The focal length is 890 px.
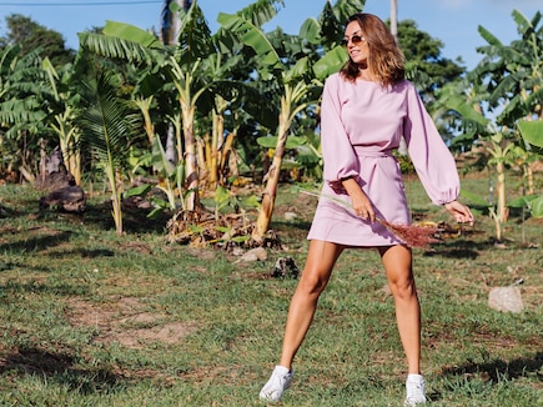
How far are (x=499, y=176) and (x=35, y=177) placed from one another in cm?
1025

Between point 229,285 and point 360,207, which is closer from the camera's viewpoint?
point 360,207

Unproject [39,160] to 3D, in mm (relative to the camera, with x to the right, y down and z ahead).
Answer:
(-5601, -1038, 21436)

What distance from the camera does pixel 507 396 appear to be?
4900 mm

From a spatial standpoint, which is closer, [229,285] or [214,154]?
[229,285]

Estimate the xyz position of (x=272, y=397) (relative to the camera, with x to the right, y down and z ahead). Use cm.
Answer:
(1, 101, 468)

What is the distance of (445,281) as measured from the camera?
10755 mm

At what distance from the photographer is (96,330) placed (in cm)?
744

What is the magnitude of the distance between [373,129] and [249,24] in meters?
8.02

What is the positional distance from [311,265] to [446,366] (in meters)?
2.09

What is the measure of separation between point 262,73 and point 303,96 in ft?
2.68

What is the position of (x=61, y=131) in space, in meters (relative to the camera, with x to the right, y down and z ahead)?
(-4.50, -1.54, 19.08)

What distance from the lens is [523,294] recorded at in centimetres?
1004

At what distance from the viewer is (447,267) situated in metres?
11.8

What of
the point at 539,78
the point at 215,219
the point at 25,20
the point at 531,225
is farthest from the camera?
the point at 25,20

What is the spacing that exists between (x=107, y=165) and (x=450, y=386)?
8972 millimetres

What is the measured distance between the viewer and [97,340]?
283 inches

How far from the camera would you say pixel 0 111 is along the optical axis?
63.2 ft

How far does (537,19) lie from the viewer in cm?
2687

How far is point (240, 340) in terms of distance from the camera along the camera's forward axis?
7384 mm

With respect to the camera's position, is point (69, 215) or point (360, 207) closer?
point (360, 207)

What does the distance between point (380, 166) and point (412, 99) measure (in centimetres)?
43

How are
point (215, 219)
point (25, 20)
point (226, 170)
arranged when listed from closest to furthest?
1. point (215, 219)
2. point (226, 170)
3. point (25, 20)
